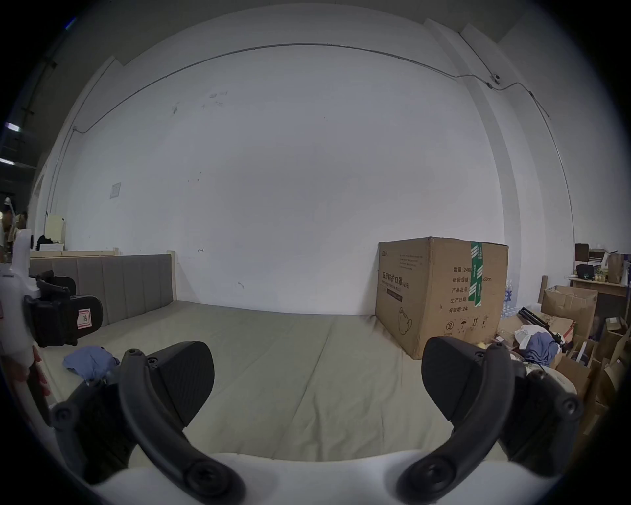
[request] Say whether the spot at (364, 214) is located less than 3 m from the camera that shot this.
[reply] Yes
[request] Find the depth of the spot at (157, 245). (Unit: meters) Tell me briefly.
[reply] 1.187 m, roughly.
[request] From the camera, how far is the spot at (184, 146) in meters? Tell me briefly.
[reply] Estimated at 1.182 m.
